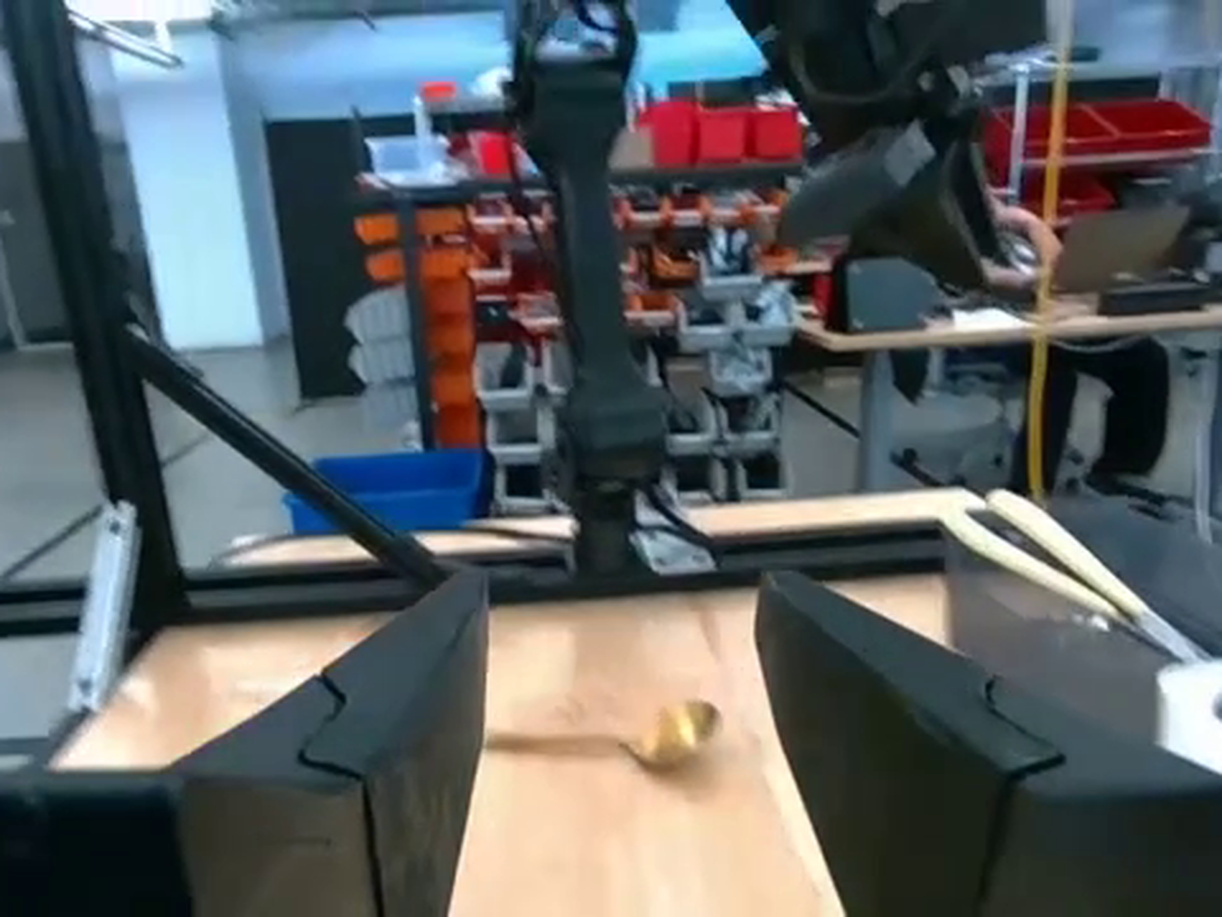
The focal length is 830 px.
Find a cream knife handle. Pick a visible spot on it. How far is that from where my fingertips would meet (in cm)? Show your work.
Where the fingertips would meet: at (623, 607), depth ≈ 10.9 cm
Cream knife handle: at (1042, 531), depth ≈ 52.6 cm
Ahead = object depth − fingertip depth = 52.6 − 10.9 = 41.7 cm
Right of the fingertips ≈ 31.0 cm
Down from the fingertips ≈ 2.3 cm
Straight-line distance = √(ahead² + right² + down²) = √(41.7² + 31.0² + 2.3²) = 52.0 cm
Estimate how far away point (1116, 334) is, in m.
2.23
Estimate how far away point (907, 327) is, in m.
2.16
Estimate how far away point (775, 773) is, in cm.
44.8
